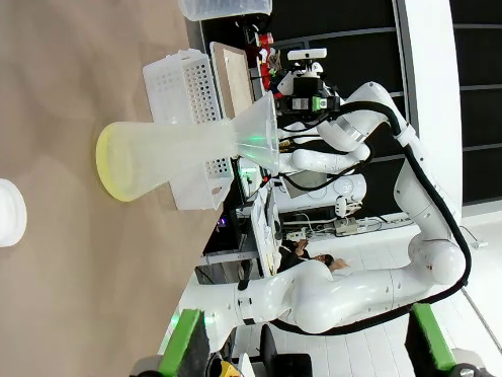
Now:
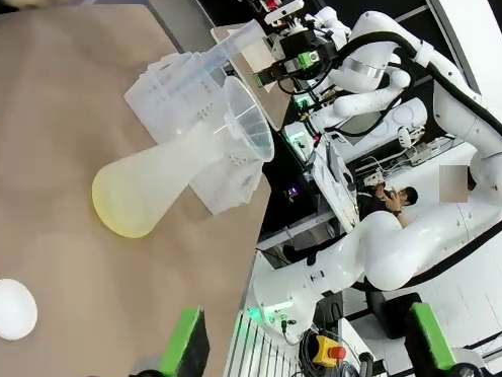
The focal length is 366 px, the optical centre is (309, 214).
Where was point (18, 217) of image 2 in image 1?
[33, 129]
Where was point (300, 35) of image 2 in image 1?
[313, 80]
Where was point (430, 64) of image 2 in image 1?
[408, 145]
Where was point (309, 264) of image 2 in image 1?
[239, 288]
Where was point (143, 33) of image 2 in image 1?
[171, 19]
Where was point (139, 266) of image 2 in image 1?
[113, 228]
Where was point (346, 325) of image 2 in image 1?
[246, 361]
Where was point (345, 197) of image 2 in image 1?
[271, 242]
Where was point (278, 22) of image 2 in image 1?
[297, 61]
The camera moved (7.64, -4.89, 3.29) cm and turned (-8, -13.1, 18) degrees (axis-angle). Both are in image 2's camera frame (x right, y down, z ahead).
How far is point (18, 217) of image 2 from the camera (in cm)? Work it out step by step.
Match in image 1: (33, 129)
Lens distortion: too large to triangulate
Depth by eye ≈ 28.3 cm
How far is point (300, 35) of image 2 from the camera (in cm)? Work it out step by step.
Match in image 1: (313, 80)
Lens distortion: too large to triangulate
Depth by eye ≈ 59.8 cm
